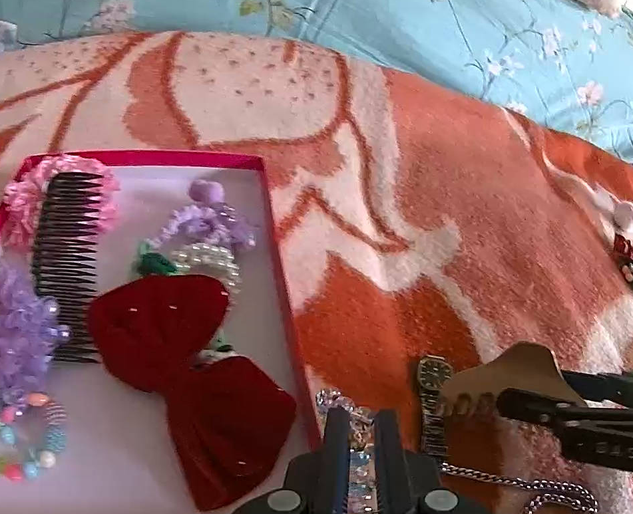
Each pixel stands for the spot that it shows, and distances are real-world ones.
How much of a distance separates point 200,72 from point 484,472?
18.22 inches

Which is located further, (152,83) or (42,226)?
(152,83)

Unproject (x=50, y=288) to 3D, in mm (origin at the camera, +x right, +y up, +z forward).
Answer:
(-170, -13, 221)

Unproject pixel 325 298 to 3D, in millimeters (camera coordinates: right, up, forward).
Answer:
(6, -30, 295)

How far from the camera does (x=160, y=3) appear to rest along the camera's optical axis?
398mm

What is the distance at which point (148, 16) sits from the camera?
0.406 metres

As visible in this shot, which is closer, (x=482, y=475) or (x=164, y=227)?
(x=482, y=475)

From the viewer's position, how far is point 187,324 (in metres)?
0.213

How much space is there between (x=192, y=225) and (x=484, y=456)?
258mm

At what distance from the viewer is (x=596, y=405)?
241 millimetres

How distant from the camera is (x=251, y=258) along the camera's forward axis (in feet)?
0.927

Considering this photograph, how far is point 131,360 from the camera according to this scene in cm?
19.3

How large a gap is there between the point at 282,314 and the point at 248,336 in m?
0.025

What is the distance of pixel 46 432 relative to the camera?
163mm

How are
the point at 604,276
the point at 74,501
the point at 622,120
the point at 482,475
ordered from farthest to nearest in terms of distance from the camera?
the point at 622,120 → the point at 604,276 → the point at 482,475 → the point at 74,501

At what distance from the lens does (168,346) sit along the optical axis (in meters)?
0.204

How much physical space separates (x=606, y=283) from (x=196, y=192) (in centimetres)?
42.4
